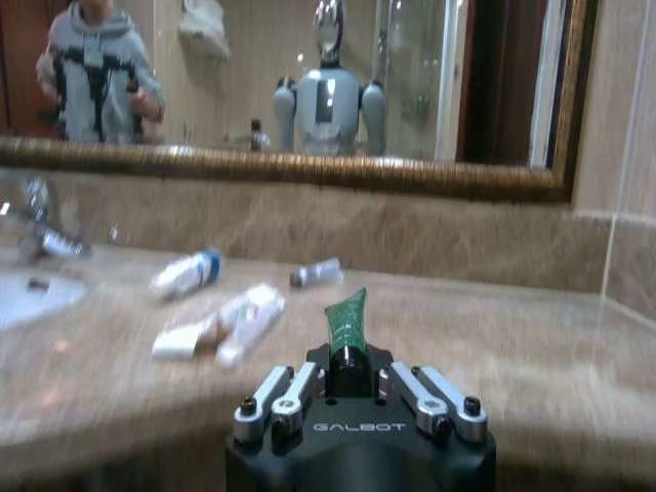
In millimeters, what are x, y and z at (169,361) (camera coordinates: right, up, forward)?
(-168, -85, 348)

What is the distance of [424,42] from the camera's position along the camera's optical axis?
226.6cm

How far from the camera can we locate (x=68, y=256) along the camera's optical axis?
0.683 meters

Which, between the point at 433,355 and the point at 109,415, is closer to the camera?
the point at 109,415

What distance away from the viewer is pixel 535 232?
0.643 m

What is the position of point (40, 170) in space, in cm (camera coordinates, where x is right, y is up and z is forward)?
(-66.7, 14.2, 76.6)

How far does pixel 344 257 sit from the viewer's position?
27.26 inches

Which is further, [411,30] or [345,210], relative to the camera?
[411,30]

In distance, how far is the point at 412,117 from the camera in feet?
7.524

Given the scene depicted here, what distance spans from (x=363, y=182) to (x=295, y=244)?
0.169 meters

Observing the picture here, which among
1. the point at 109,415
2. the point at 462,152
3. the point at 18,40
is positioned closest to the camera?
the point at 109,415

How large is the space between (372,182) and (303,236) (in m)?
0.163

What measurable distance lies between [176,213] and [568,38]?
2.675 ft

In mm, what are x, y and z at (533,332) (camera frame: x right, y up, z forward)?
(289, -85, 472)

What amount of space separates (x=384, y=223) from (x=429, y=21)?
1982 mm

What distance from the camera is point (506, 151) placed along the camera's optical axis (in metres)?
1.385

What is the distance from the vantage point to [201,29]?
7.905ft

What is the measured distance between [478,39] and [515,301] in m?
1.406

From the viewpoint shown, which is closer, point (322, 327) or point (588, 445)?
point (588, 445)

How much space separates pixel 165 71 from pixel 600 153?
2397 mm

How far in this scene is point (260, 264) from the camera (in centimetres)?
70.9

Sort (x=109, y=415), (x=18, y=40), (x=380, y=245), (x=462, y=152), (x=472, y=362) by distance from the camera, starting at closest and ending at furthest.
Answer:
(x=109, y=415) < (x=472, y=362) < (x=380, y=245) < (x=462, y=152) < (x=18, y=40)

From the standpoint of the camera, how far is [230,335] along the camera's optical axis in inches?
14.80
